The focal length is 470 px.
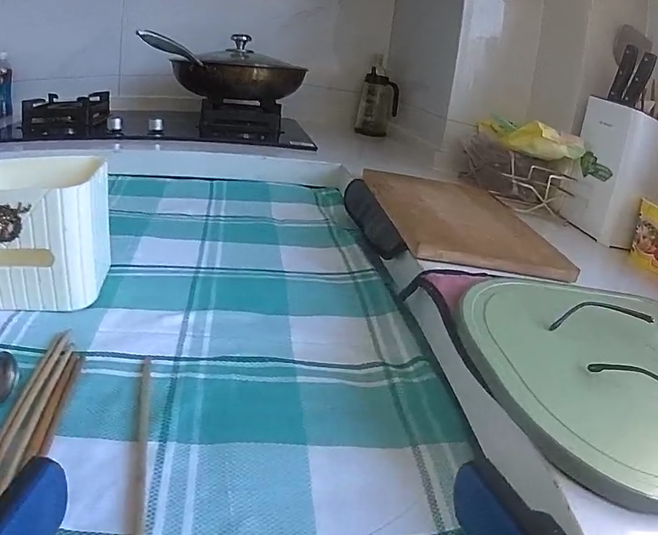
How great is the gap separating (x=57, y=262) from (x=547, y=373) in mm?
412

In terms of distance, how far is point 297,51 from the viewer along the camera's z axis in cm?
127.8

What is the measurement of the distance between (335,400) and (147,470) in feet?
0.50

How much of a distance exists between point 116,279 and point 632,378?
50.1 cm

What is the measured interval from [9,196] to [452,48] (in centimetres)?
87.5

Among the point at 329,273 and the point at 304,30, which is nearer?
the point at 329,273

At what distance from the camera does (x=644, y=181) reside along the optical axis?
0.68 meters

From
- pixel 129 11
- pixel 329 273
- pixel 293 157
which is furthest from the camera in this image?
pixel 129 11

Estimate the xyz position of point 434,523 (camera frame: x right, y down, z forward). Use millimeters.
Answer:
(71, 156, 259)

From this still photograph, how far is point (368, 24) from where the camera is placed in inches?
50.14

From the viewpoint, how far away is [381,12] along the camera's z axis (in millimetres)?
1261

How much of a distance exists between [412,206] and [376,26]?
37.09 inches

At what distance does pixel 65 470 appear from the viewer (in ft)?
0.80

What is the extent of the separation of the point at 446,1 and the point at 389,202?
24.75 inches

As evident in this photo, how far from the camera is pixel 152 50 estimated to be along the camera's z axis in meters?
1.20

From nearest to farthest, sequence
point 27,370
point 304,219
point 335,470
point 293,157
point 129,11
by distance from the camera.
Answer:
point 335,470 < point 27,370 < point 304,219 < point 293,157 < point 129,11

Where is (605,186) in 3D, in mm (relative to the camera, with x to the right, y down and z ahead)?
(485, -150, 713)

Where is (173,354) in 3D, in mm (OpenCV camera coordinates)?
(-129, 72, 373)

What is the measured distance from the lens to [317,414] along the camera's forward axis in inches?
13.23

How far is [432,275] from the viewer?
0.44 metres

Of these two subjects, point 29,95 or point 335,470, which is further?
point 29,95

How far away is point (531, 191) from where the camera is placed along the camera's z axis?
0.81 meters

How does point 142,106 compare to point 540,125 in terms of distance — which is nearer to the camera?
point 540,125
